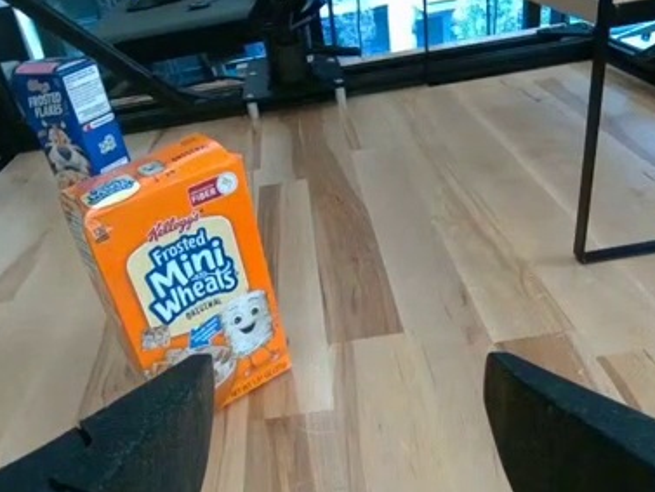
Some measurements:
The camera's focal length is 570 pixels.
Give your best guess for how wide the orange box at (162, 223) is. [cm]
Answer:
7.5
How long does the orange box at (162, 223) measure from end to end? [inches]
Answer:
5.0
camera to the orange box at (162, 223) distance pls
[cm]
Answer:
23.6
